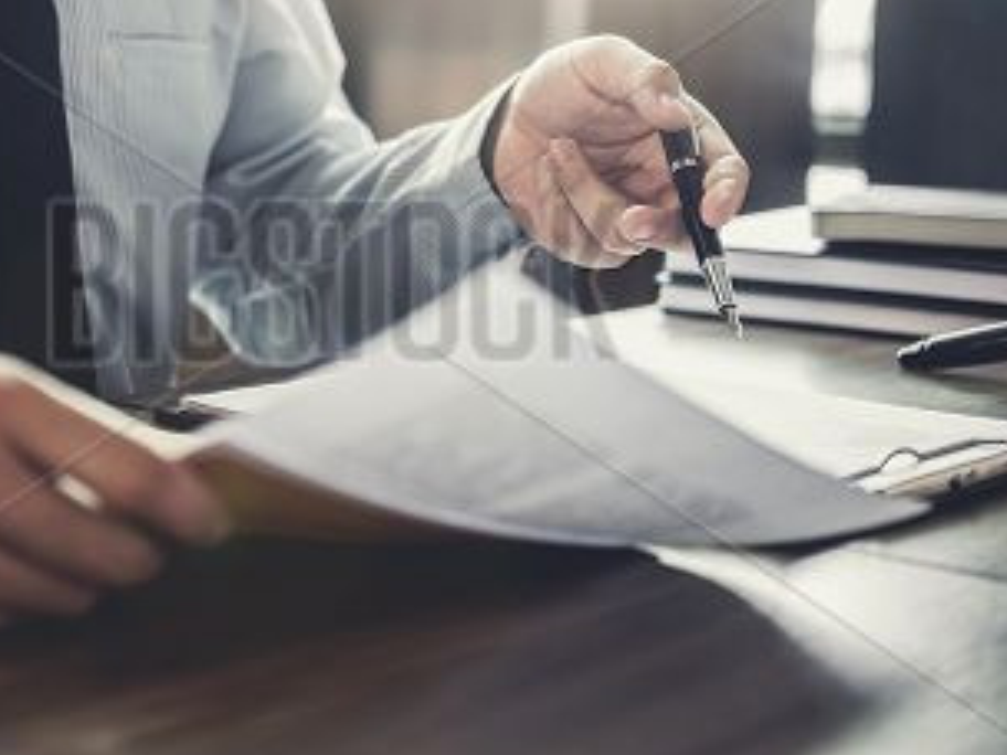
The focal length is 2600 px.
How far does the camera sit from the black pen at (697,226) (metres)?
1.221 meters
Say the depth of the white paper sheet at (538,438). Use metres.
0.922 meters
